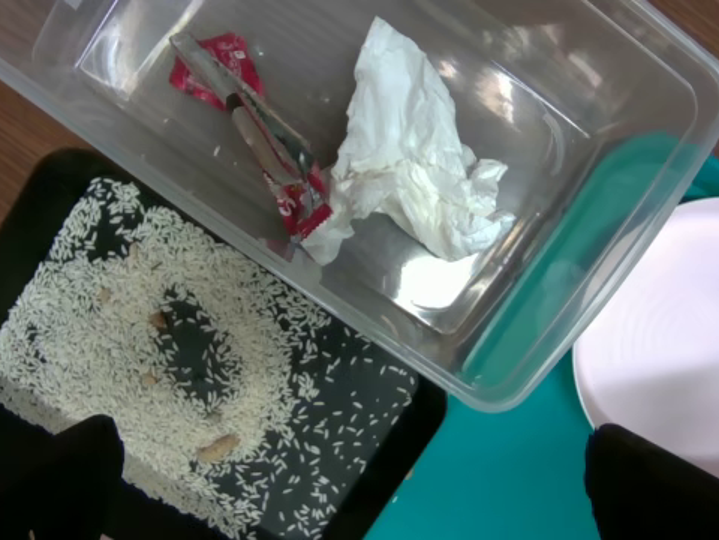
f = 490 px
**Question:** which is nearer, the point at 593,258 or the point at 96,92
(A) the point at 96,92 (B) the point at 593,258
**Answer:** B

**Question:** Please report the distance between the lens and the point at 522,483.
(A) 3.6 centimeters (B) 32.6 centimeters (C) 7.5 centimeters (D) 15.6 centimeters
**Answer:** B

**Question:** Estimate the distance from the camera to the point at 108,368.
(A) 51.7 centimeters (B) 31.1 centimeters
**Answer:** B

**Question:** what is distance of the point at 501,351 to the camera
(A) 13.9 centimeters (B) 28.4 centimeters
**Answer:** B

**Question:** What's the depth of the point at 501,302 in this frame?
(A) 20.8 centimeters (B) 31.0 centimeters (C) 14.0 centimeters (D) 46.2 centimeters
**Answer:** B

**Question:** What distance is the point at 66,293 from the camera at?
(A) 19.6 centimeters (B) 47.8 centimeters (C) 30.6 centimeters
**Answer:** C

